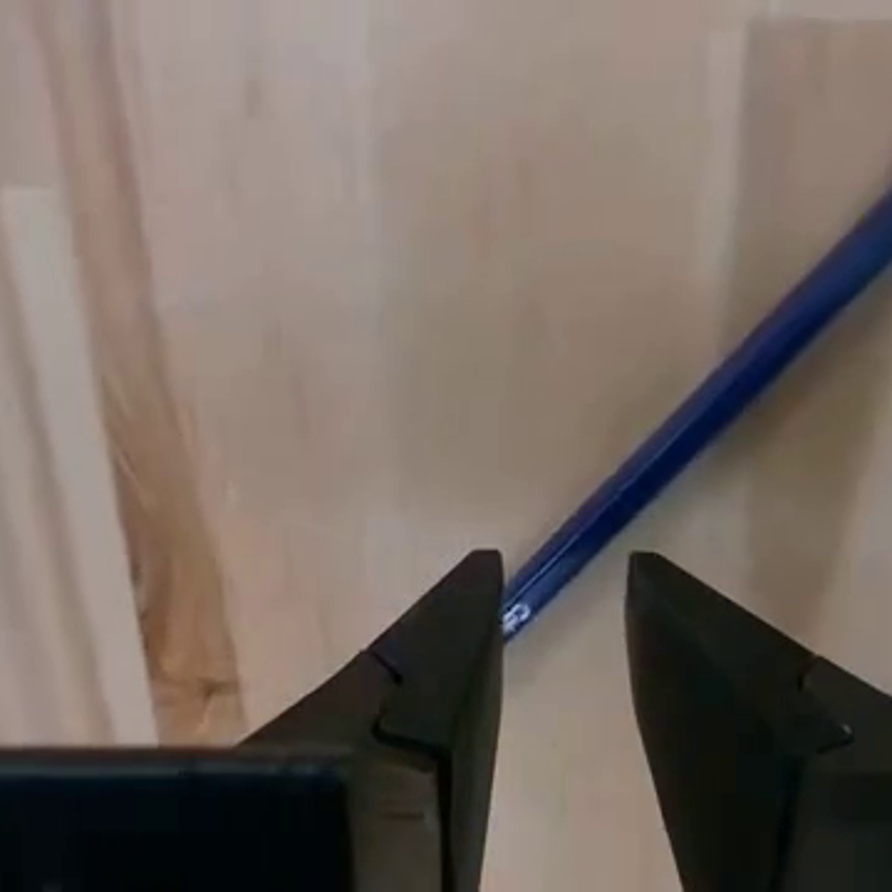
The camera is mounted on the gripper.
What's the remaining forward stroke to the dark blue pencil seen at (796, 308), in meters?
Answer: 0.019 meters
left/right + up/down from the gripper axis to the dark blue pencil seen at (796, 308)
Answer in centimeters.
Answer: right 3.2 centimeters, then up 3.5 centimeters
